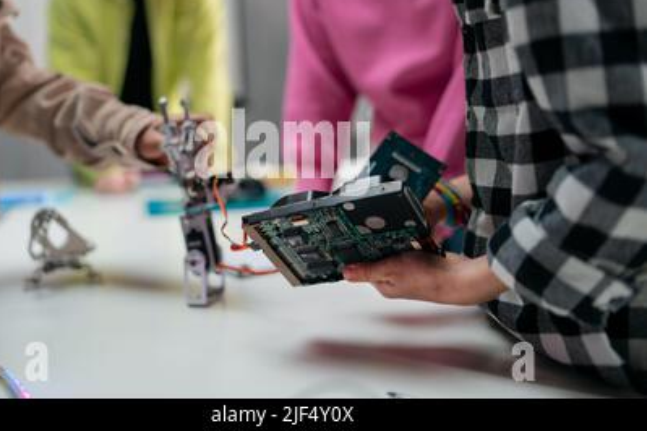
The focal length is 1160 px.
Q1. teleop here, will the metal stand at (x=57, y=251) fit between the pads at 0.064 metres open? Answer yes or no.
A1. no

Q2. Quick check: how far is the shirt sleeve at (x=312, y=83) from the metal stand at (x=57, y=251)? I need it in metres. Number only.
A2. 0.47

